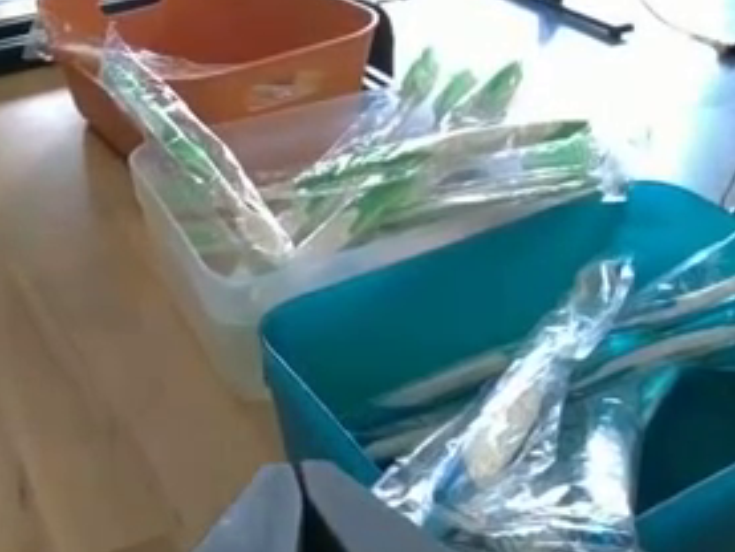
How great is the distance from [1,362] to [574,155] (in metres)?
0.255

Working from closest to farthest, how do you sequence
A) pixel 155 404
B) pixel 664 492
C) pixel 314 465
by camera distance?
1. pixel 314 465
2. pixel 664 492
3. pixel 155 404

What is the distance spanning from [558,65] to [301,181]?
2.721 meters

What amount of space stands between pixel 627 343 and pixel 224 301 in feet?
0.466

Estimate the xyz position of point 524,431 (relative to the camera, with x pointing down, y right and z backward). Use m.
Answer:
(0.040, 0.039, -0.225)

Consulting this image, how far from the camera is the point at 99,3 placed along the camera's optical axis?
0.561 metres

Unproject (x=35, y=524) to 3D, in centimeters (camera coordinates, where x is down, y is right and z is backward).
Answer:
(8.9, -11.8, -28.8)

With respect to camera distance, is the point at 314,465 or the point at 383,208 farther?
the point at 383,208

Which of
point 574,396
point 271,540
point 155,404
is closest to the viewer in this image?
point 271,540

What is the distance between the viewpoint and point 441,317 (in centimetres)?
33.4

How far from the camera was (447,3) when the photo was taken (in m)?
3.494

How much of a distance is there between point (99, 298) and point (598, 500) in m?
0.270

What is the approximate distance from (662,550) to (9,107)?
1.708 ft

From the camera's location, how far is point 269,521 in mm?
83

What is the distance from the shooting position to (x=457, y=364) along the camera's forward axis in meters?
0.329

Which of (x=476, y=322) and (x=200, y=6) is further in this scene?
(x=200, y=6)

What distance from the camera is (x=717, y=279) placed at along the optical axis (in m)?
0.316

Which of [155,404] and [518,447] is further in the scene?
[155,404]

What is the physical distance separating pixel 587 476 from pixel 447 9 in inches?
133.56

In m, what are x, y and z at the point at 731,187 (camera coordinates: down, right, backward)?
(-0.209, 0.865, -2.261)

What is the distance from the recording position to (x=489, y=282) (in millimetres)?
342

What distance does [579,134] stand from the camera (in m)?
0.354

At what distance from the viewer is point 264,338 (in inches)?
10.89
